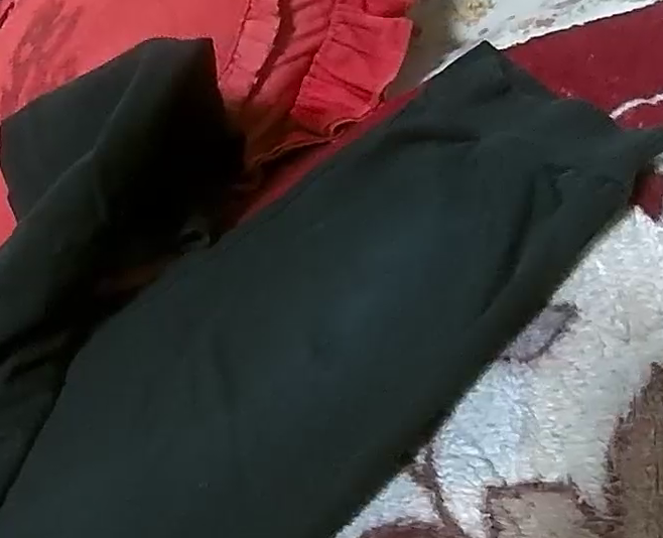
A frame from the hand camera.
I'm trying to tell which is farther from the camera, the spot at pixel column 127, row 529 or the spot at pixel column 551, row 413.
=> The spot at pixel column 127, row 529
Give the depth of the spot at pixel column 225, row 229 relative to the camera.
=> 30 cm
The spot at pixel column 620, row 472 and the spot at pixel column 551, row 254: which is further from the camera?
=> The spot at pixel column 551, row 254
Find the depth of the spot at pixel column 457, row 291.
=> 18 cm
Let me check the distance from the spot at pixel column 457, row 291 to the spot at pixel column 225, row 229.
=> 15 cm
Roughly how far is the spot at pixel column 73, row 230 from the spot at pixel column 127, row 529 in the actual scene?
=> 13 cm
I want to know how far the spot at pixel column 73, row 230 is from the camera.
=> 26 cm
